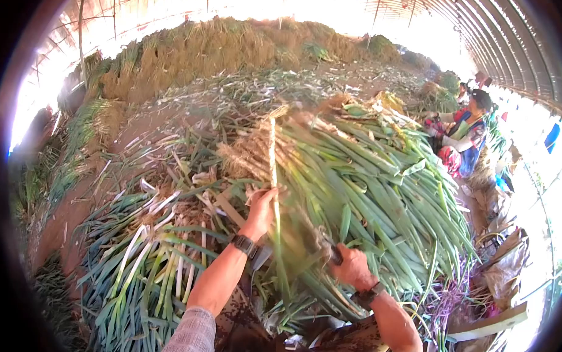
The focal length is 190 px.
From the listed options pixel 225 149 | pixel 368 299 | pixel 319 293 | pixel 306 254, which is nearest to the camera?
pixel 368 299

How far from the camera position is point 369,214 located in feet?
1.687

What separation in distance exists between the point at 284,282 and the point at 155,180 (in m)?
1.156

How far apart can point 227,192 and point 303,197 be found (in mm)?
354

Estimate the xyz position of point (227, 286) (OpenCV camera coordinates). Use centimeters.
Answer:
(-12.3, 24.2, 35.3)

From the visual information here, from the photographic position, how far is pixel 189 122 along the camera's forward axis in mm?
1556

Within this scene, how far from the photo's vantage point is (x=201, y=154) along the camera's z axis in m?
1.254

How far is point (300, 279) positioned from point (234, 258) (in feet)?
0.888

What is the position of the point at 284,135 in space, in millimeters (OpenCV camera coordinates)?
(15, -172, 789)

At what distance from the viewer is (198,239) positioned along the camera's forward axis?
0.814 metres

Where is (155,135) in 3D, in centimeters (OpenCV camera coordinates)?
(-115.8, -37.2, 142.1)

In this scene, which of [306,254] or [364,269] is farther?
[306,254]

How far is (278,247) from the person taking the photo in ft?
1.731

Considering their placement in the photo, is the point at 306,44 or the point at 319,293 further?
the point at 306,44

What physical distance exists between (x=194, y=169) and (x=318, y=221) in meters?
1.023

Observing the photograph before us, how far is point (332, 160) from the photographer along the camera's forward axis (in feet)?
2.105

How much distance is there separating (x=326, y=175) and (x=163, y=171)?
1.162 metres

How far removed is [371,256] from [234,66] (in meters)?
2.866

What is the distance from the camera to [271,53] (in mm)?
2606

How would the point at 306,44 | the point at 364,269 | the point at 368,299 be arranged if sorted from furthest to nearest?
1. the point at 306,44
2. the point at 364,269
3. the point at 368,299

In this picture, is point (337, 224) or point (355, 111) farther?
point (355, 111)

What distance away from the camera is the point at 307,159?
0.690m

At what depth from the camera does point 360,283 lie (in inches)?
14.57
